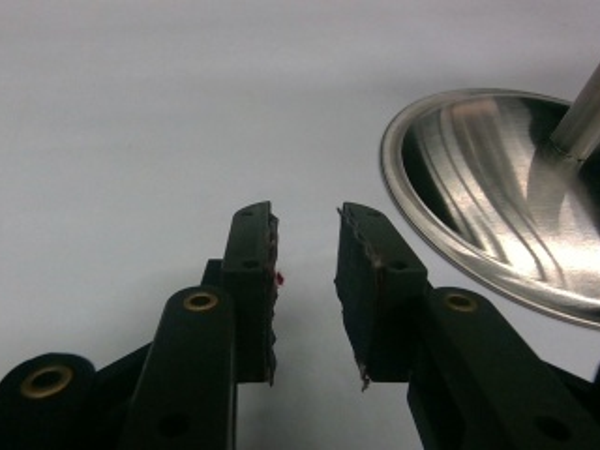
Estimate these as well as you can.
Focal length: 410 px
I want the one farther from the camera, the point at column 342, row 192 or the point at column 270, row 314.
the point at column 342, row 192
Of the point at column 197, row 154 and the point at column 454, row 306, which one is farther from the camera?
the point at column 197, row 154
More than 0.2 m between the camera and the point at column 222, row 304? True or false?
false
